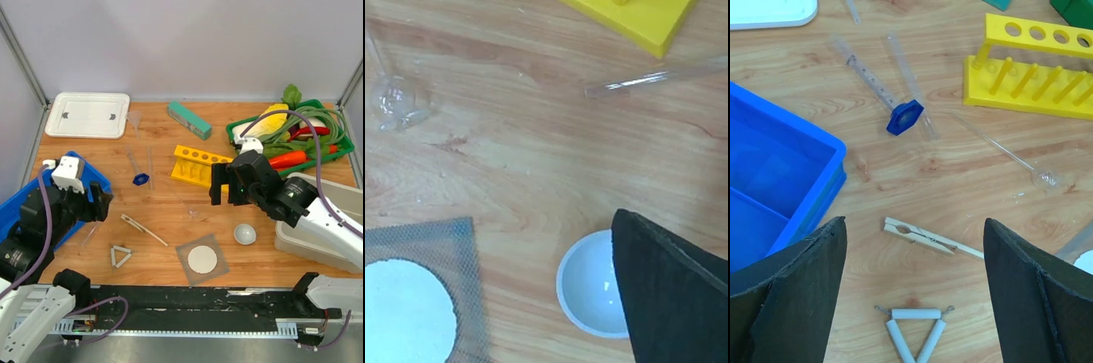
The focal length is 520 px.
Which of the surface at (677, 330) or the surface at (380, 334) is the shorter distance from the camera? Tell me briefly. The surface at (677, 330), I think.
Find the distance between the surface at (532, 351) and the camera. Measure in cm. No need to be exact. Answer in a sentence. The depth is 35 cm.
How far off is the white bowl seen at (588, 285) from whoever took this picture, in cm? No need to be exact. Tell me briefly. Depth: 33 cm.
